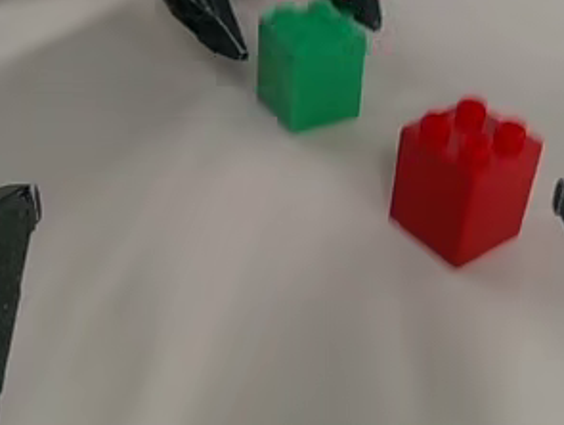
What's the camera depth reading for the spot at pixel 408,278 in centimetres? Roughly is fine.
23cm
Along the viewing direction, how far away is the spot at pixel 463,270 in centimetres? Roughly is fine.
24cm
What is the depth value of the spot at pixel 398,387 in centimetres? Roughly is fine.
20cm
What's the z-distance of the spot at pixel 157,322 from the camera in centimetres? Roughly is fine.
21cm
Find the distance between the spot at pixel 157,322 and the spot at pixel 398,387. I need it in centimetres. Roughly is fine.
7cm
Camera distance of the spot at pixel 182,44 in centimetres? Roughly is fine.
35cm
please estimate depth for the spot at pixel 329,20
I need it in centimetres. Roughly is fine.
28cm
Tell me how far into the scene the spot at pixel 218,211 sits, measured from the camera. I need it in centimetres. Roughly is fine.
25cm
